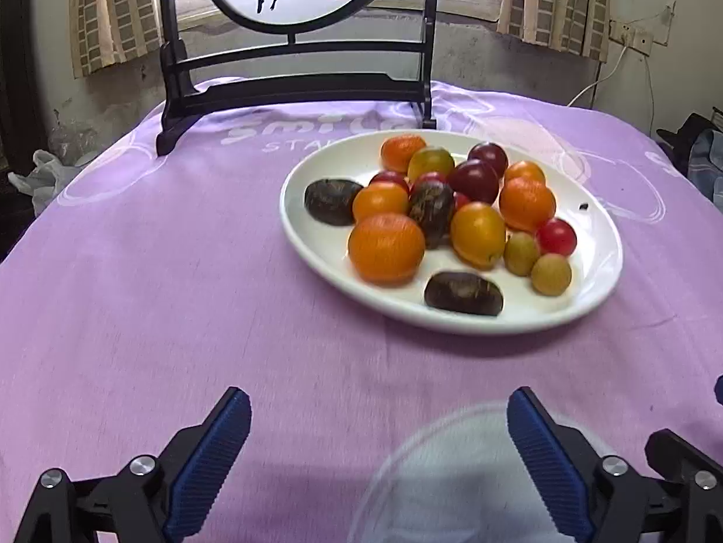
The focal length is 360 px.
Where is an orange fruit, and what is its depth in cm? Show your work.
Position in the image: (388, 243)
Endpoints: (348, 248), (424, 248)
Size in the image = 424 − 348 = 76 px
Physical size ≈ 4.4 cm
Distance from the camera = focal length × physical size ÷ size in the image = 360 × 4.4 ÷ 76 = 20.8 cm
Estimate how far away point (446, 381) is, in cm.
18.3
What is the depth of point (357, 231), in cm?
20.4
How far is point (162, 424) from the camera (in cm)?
15.5
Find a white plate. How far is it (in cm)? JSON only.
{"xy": [336, 161], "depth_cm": 29.7}
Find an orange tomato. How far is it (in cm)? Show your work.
Position in the image: (378, 198)
Endpoints: (352, 204), (407, 194)
Size in the image = √((407 − 352)² + (204 − 194)²) = 56 px
Physical size ≈ 3.8 cm
Distance from the camera = focal length × physical size ÷ size in the image = 360 × 3.8 ÷ 56 = 24.4 cm
